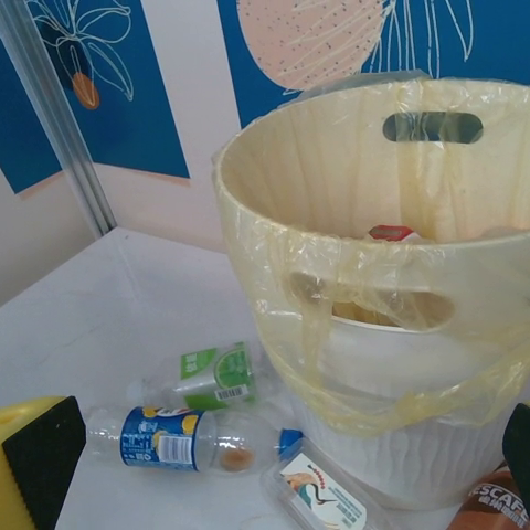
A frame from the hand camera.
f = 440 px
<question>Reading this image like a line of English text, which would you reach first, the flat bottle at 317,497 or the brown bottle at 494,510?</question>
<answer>the flat bottle</answer>
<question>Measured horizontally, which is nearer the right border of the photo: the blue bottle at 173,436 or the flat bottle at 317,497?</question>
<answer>the flat bottle</answer>
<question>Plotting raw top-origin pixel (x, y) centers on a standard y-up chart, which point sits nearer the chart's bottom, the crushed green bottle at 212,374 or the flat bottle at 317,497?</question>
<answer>the crushed green bottle</answer>
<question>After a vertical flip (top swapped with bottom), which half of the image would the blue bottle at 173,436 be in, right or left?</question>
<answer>left</answer>
